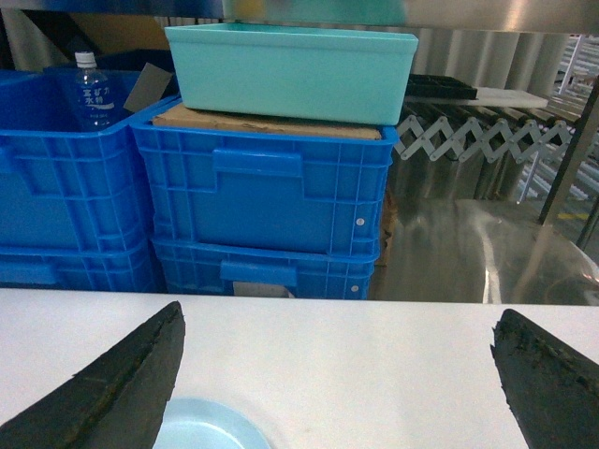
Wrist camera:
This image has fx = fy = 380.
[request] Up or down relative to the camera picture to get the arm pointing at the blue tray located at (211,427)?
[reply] Down.
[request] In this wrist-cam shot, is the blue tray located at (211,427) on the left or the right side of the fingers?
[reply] Left.
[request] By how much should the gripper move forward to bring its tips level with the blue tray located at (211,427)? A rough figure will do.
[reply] 124mm.
